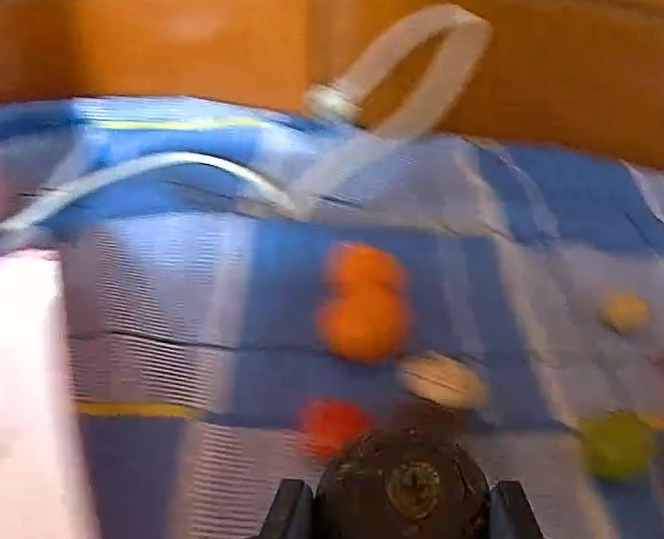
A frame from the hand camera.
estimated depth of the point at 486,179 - 42.8 centimeters
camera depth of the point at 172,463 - 22.0 centimeters
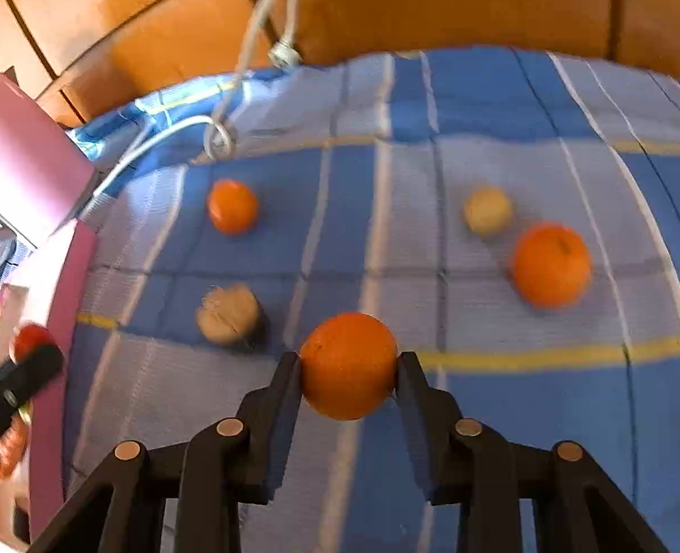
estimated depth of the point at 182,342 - 19.2 centimeters
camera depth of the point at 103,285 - 23.9 centimeters
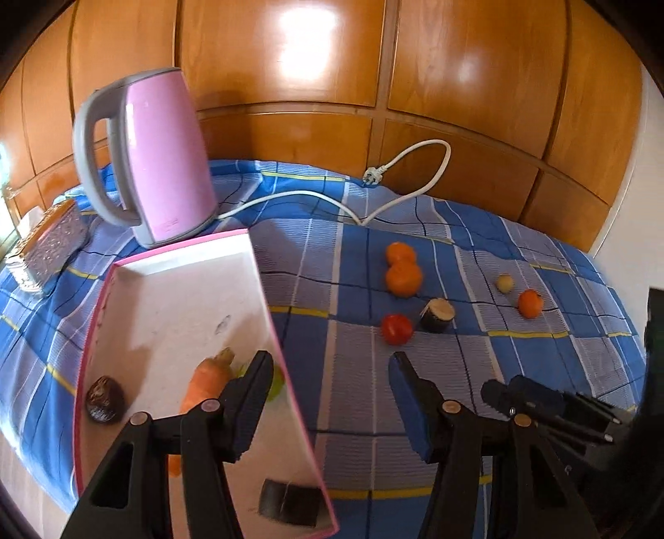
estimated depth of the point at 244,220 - 34.8 centimeters
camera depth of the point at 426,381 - 9.1 centimeters
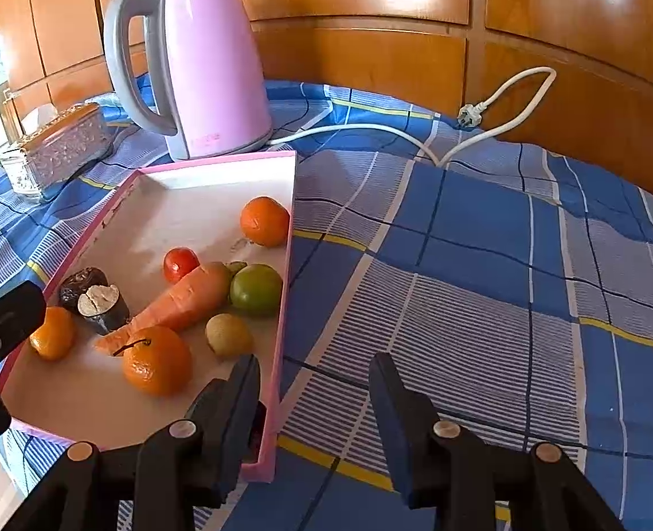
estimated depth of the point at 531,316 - 22.6 centimeters
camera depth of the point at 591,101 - 35.3 centimeters
